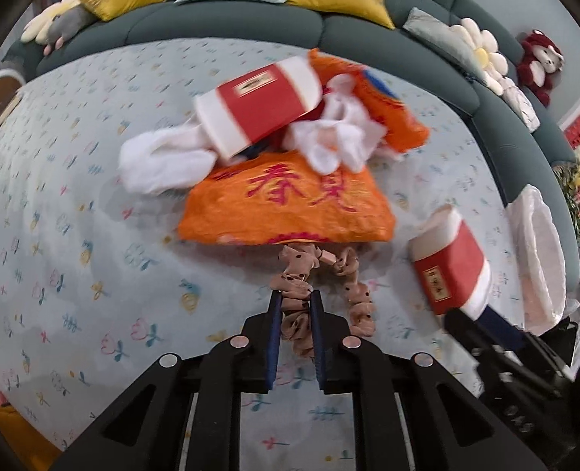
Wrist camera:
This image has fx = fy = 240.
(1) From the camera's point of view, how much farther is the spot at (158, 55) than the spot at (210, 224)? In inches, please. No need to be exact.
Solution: Roughly 4 inches farther from the camera.
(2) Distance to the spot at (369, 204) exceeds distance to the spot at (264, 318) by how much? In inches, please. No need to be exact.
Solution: Around 2 inches deeper.
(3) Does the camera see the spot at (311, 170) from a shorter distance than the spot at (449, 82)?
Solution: Yes
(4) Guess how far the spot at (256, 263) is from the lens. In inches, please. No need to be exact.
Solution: Its depth is about 6 inches.
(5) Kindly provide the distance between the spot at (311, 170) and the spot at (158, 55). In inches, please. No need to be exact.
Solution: That's roughly 13 inches.
